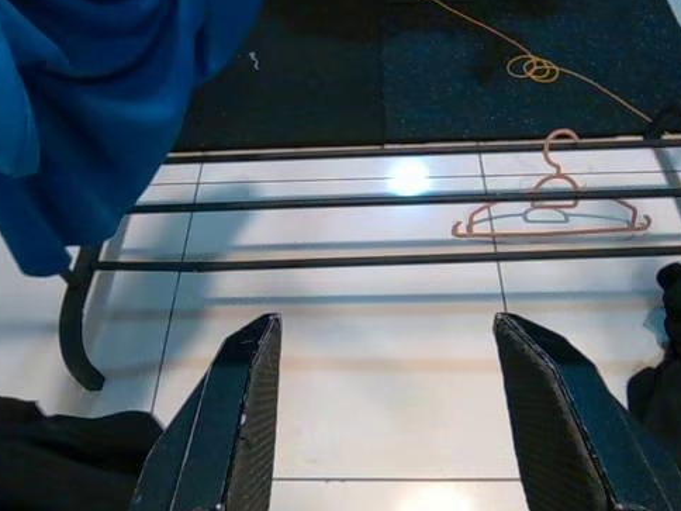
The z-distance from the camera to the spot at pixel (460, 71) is 1197 mm.
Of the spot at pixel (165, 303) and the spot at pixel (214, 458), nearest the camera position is the spot at pixel (214, 458).
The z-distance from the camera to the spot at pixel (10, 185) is 418 mm.
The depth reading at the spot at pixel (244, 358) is 90 mm.
